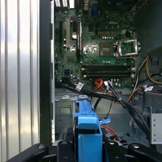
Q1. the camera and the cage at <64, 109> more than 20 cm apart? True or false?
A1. true

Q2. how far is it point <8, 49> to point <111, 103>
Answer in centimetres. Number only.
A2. 36.8

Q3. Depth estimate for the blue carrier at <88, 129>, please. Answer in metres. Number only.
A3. 0.120

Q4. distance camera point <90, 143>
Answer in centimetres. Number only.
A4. 11.2

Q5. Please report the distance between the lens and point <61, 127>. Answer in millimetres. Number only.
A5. 412

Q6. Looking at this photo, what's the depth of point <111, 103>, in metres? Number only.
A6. 0.420

